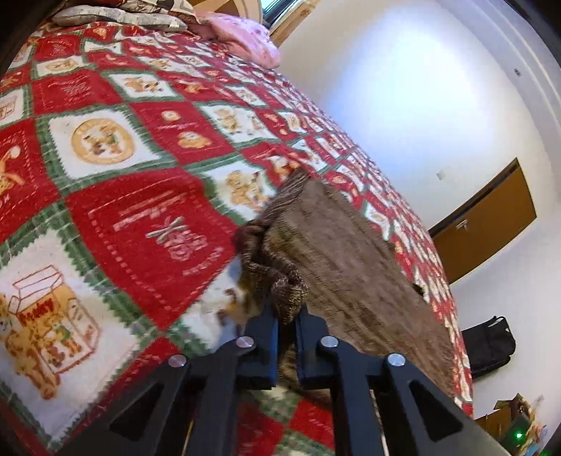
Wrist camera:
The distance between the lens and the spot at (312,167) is 36.0 cm.
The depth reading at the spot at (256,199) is 19.9 cm.
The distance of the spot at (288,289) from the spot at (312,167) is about 29.5 cm.
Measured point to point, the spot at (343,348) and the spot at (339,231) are 15.9 cm apart.
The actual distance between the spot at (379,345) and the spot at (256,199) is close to 16.7 cm.
